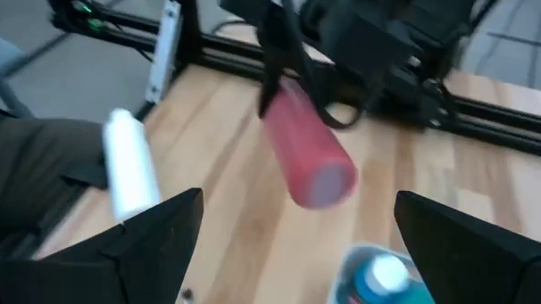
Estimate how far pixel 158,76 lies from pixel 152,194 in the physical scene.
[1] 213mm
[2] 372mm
1

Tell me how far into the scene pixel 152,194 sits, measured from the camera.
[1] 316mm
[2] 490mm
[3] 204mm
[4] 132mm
1

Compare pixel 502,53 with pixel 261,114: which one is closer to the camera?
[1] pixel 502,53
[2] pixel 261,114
2

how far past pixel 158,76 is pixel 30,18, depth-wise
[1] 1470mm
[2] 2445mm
1

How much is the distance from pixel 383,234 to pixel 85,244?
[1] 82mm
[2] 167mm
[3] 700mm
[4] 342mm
4

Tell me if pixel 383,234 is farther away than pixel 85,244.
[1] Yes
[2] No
1

